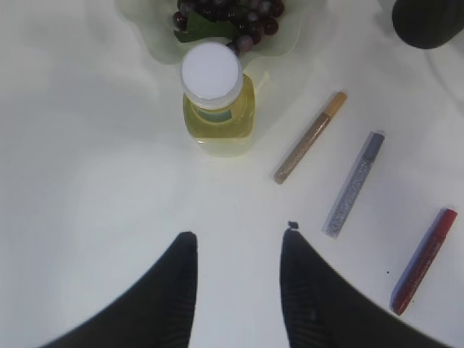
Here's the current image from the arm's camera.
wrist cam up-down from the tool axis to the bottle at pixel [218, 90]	up: 34 mm
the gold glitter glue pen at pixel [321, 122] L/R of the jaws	right
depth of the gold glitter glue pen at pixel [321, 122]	416 mm
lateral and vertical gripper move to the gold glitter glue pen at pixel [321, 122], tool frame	right: 99 mm / down: 34 mm
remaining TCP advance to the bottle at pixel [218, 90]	126 mm
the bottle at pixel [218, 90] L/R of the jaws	left
